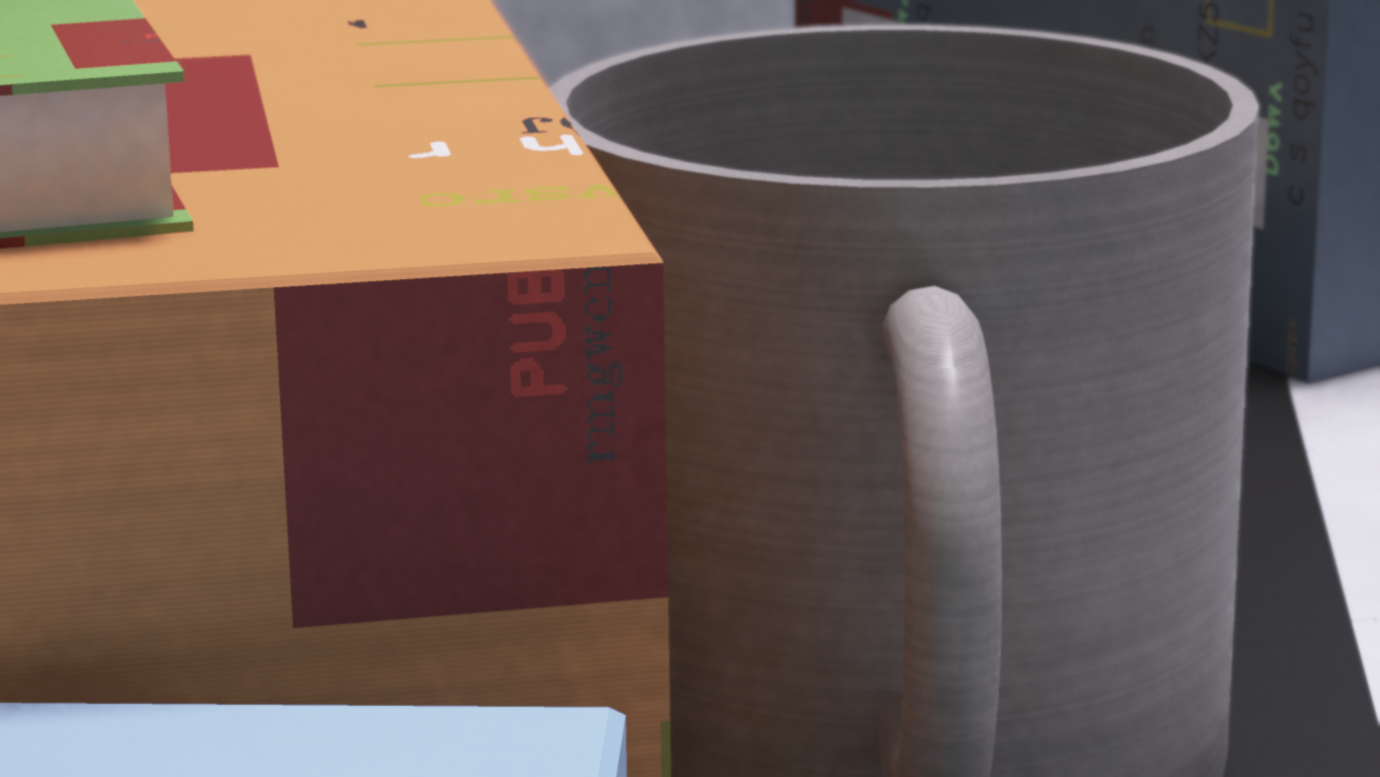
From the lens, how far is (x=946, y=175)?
41.0cm

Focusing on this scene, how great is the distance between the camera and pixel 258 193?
0.955ft

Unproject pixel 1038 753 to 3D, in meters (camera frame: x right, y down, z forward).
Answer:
(0.040, 0.042, 0.351)

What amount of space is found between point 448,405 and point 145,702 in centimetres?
3.8

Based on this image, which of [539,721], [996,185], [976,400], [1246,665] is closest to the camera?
[539,721]

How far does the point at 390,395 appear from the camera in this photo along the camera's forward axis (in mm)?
269

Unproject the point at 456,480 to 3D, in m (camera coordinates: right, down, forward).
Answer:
(-0.021, 0.008, 0.273)

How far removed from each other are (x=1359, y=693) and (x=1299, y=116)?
0.467 ft

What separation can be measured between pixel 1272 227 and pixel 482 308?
0.940 ft

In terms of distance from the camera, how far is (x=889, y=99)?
0.408m

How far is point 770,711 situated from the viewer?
35.0cm

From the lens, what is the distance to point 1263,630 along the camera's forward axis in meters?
0.426

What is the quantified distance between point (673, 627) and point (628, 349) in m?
0.088

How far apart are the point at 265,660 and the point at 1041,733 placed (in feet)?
0.361

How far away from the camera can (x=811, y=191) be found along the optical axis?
0.329m

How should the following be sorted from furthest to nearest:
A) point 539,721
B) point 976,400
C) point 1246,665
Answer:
point 1246,665 > point 976,400 > point 539,721

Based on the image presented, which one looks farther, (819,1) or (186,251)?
(819,1)

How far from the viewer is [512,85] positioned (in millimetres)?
334

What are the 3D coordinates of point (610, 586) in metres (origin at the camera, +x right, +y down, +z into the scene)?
(-0.007, 0.018, 0.279)

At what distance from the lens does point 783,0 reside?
11.578 ft

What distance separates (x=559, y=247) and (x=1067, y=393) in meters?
0.086
